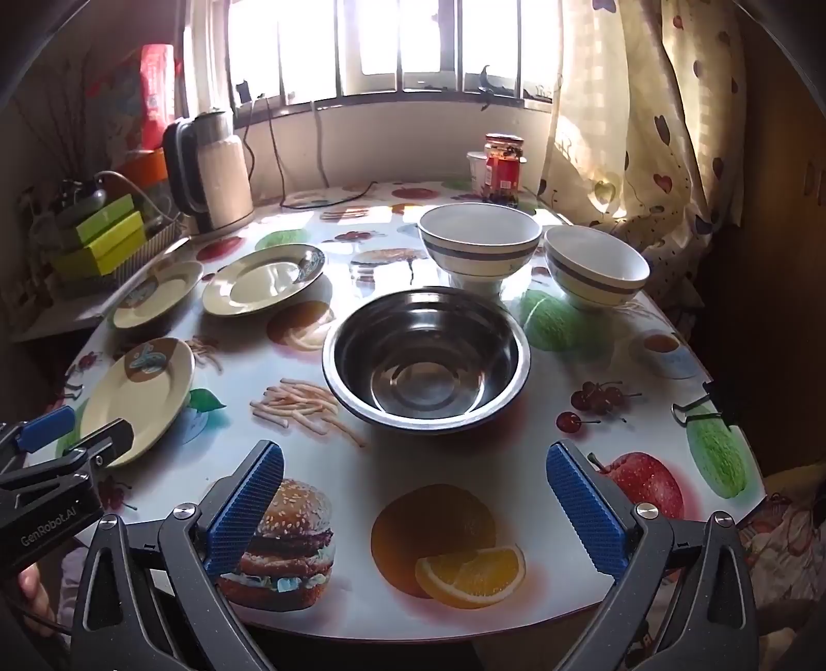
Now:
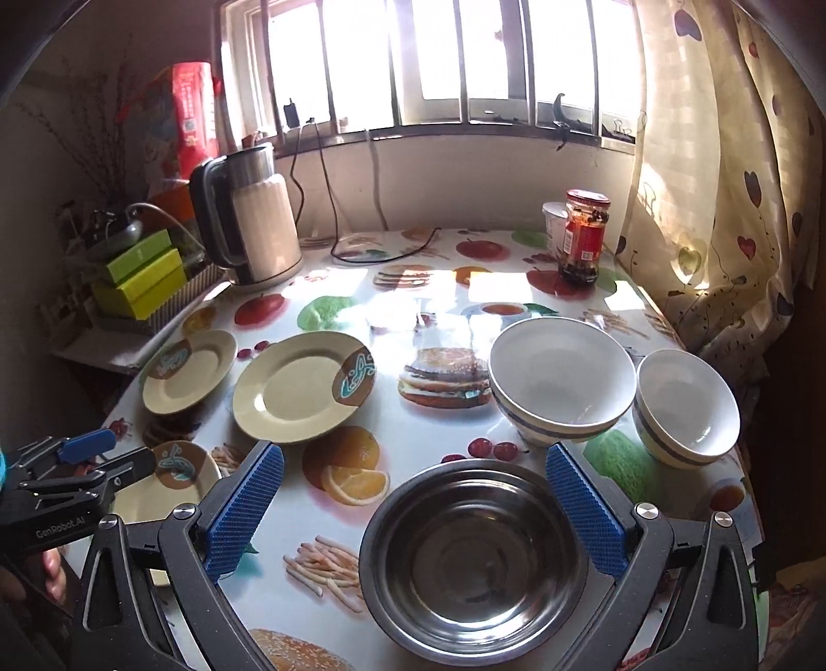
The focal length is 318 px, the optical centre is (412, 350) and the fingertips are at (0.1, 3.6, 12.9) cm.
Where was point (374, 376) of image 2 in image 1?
[325, 264]
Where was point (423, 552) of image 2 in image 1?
[382, 370]
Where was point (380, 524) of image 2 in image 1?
[339, 331]
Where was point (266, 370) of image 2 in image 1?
[231, 277]
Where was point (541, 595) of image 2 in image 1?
[495, 387]
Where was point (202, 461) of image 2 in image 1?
[173, 347]
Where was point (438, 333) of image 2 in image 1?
[378, 241]
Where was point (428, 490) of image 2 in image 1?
[379, 312]
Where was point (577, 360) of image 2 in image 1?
[493, 219]
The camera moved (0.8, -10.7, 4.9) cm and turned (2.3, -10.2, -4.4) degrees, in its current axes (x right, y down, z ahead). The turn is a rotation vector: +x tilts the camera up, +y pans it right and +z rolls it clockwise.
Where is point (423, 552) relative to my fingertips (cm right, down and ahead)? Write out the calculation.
Same point in image 1: (382, 370)
Lens distortion: too large to triangulate
Depth ≈ 17.6 cm
Right of the camera ≈ 0.7 cm
Down from the camera ≈ 13.0 cm
From the fingertips = (right, down, depth) - fingertips = (0.7, 13.0, 17.6) - (0.1, 3.6, 12.9) = (0.6, 9.4, 4.7) cm
Between the fingers? no
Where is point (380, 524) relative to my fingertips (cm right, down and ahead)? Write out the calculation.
Same point in image 1: (339, 331)
Lens distortion: too large to triangulate
Depth ≈ 16.3 cm
Right of the camera ≈ -1.8 cm
Down from the camera ≈ 10.0 cm
From the fingertips = (right, down, depth) - fingertips = (-1.8, 10.0, 16.3) - (0.1, 3.6, 12.9) = (-1.9, 6.4, 3.4) cm
Between the fingers? no
